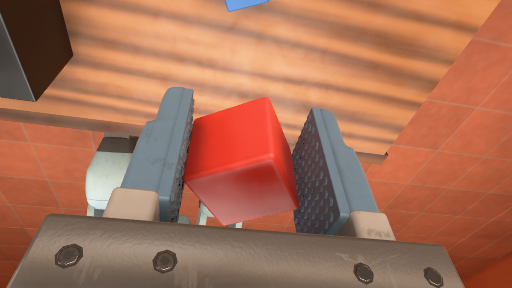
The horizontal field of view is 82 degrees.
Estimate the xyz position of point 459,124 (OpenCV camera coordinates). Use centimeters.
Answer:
(111.9, -10.7, 161.4)

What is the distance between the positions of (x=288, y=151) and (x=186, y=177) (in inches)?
1.93

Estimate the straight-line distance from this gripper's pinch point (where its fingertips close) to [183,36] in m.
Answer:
0.245

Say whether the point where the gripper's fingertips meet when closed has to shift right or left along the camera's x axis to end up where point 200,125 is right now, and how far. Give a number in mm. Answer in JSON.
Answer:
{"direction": "left", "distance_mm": 19}

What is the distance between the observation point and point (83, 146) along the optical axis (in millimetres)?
1640

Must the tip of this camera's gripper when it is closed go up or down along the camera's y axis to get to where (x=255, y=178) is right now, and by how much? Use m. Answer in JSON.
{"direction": "down", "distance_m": 0.017}

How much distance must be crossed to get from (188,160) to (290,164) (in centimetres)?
4.4

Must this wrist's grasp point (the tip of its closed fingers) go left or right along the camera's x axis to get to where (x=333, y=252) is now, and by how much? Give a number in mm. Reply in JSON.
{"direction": "right", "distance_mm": 22}

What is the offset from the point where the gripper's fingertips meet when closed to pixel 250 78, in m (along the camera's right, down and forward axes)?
(-0.003, -0.078, 0.243)

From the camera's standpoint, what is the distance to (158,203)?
0.077 m

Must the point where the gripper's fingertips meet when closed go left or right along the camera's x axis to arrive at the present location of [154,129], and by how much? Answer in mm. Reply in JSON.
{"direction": "left", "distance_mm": 28}

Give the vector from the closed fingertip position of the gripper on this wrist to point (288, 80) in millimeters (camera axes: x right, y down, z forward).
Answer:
(46, -76, 247)

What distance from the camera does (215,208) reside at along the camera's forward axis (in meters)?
0.116

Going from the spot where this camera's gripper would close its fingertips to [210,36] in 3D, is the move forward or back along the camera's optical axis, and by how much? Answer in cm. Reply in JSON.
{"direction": "forward", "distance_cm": 20.2}

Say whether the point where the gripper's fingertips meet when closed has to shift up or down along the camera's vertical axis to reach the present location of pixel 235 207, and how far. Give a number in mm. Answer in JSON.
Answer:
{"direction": "down", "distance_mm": 30}

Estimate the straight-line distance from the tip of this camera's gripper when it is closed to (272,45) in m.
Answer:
0.240

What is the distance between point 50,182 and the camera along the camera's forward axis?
1.857 metres

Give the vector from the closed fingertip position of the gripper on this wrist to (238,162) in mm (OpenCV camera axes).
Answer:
(-2, 12, -32)

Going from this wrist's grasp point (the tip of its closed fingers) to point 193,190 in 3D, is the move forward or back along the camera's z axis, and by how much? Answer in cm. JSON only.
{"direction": "back", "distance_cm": 2.4}

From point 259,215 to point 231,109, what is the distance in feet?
0.148
